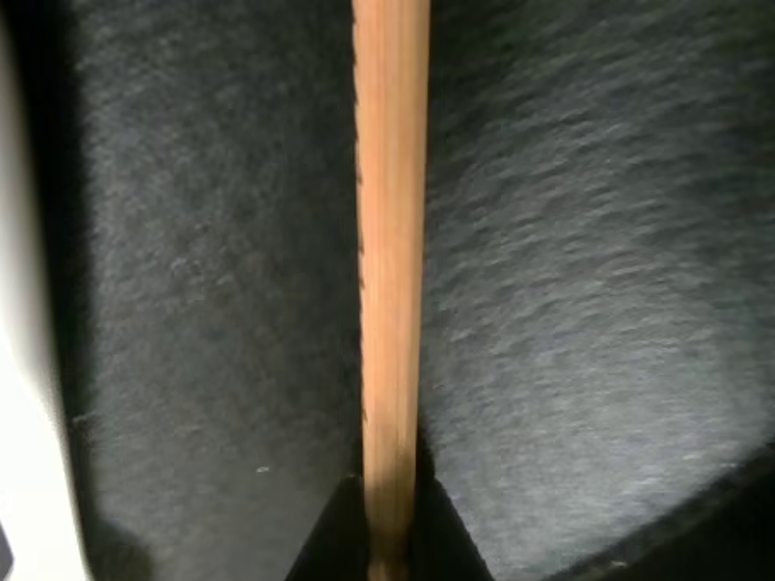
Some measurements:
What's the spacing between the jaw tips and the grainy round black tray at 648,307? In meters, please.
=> About 0.053 m straight-line.
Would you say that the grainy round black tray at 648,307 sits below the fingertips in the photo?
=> No.
